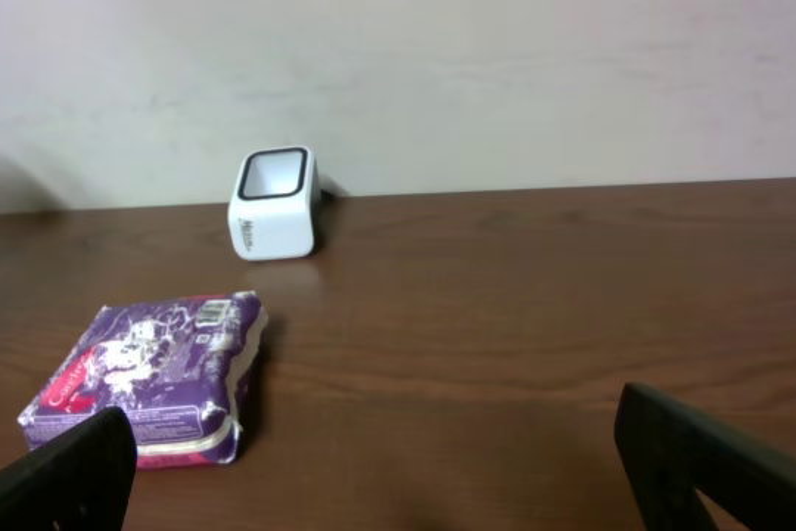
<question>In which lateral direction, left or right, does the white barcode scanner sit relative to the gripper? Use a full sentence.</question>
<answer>To reach the white barcode scanner, the hand has to go left.</answer>
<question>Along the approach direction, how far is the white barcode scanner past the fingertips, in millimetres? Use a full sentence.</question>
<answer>The gripper's remaining advance to be level with the white barcode scanner is 406 millimeters.</answer>
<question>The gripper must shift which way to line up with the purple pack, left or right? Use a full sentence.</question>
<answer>The lateral correction needed for the purple pack is to the left.</answer>
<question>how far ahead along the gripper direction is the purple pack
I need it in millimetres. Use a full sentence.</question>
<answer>Moving straight along its axis, the tool tip reaches the level of the purple pack after 175 millimeters.</answer>
